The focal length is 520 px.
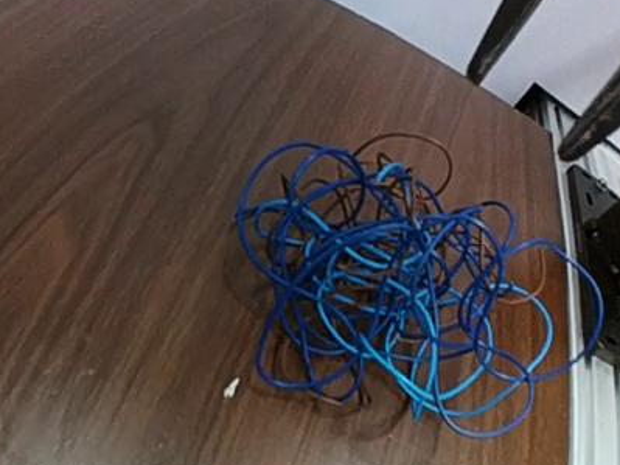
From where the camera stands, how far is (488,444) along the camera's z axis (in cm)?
22.6

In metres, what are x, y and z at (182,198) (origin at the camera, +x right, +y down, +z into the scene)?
(-0.060, -0.016, 0.243)

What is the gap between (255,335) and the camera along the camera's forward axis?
0.21 meters

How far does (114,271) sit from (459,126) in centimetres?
28.7

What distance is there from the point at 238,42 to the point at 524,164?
244 millimetres

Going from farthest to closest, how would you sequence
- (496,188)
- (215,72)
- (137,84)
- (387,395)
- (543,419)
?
(496,188)
(215,72)
(137,84)
(543,419)
(387,395)

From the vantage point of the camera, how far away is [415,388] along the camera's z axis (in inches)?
8.58

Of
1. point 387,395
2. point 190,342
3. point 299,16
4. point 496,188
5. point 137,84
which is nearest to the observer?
point 190,342

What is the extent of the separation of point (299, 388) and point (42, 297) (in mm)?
110

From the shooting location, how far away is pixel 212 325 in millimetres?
209

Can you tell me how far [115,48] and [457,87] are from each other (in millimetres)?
285

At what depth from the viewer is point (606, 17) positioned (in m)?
0.43

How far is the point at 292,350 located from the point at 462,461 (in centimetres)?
9.4

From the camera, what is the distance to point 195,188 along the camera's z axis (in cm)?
24.9

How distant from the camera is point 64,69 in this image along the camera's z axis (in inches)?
10.36

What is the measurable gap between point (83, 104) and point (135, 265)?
102mm

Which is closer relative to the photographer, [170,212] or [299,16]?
[170,212]

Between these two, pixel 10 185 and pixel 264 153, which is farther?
pixel 264 153

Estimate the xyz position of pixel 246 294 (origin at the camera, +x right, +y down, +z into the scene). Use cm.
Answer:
(-2.8, 2.7, 22.5)

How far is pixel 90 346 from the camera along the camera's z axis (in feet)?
0.60

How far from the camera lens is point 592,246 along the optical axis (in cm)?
34.9

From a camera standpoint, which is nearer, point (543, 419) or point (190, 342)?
point (190, 342)

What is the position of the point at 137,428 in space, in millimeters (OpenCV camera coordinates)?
(-62, 70, 172)
